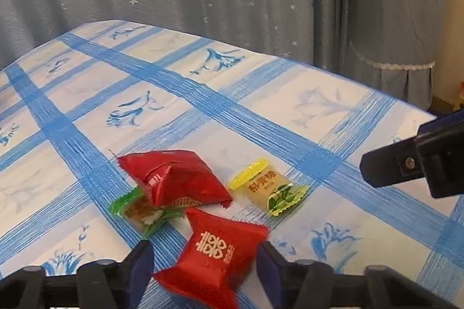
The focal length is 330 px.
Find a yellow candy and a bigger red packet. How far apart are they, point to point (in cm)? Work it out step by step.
Yellow candy: pixel (269, 192), depth: about 19.5 cm
Bigger red packet: pixel (176, 176), depth: about 18.5 cm
Difference across the image: about 5.5 cm
Depth difference = 19.5 - 18.5 = 1.0 cm
Distance = sqrt(difference across the image^2 + depth difference^2) = sqrt(5.5^2 + 1.0^2) = 5.6 cm
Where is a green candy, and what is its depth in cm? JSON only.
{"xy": [142, 212], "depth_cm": 19.6}
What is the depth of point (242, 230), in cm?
16.8
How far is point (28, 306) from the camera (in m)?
0.069
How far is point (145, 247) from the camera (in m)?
0.125
